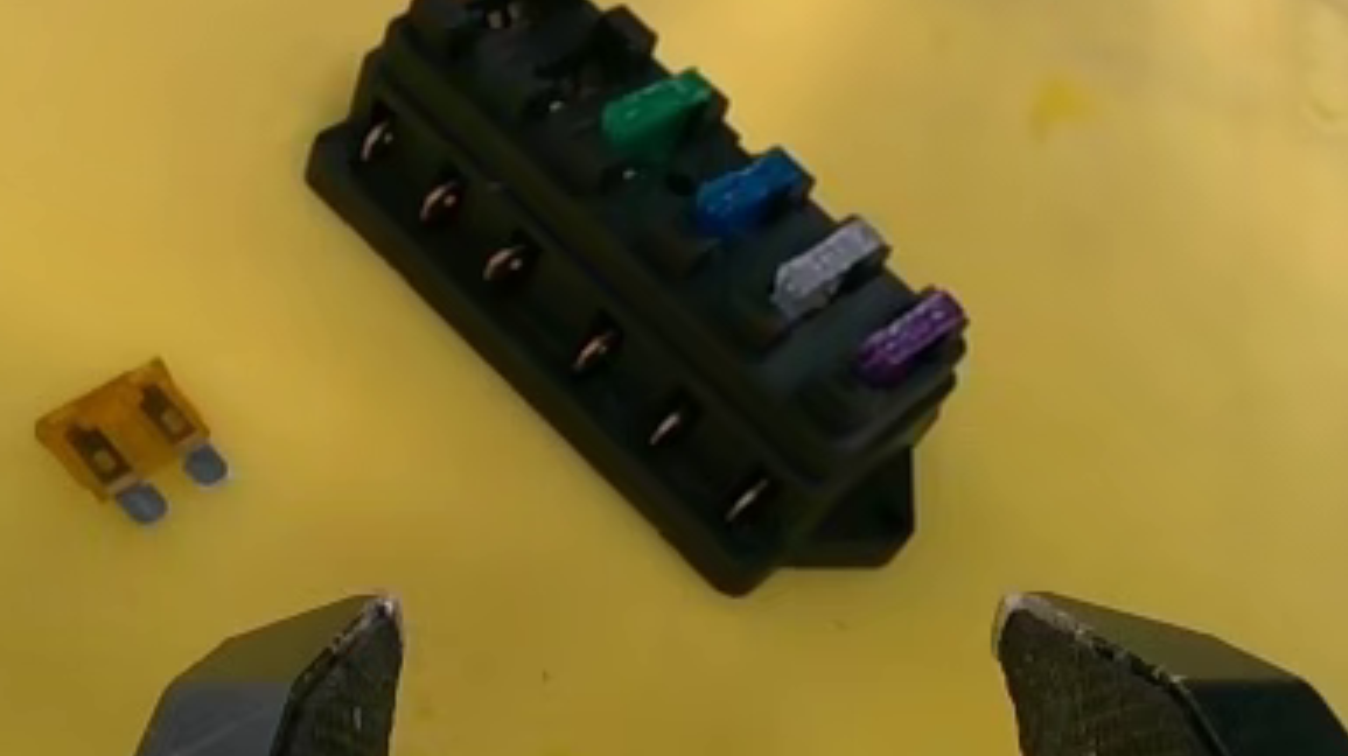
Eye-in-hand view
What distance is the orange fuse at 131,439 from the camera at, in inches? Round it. 7 inches
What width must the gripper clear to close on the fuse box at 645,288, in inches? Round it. 2 inches
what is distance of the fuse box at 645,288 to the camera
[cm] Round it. 19 centimetres
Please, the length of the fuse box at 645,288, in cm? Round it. 11 centimetres
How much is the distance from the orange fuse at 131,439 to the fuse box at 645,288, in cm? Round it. 7 centimetres
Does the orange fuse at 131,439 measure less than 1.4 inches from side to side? yes
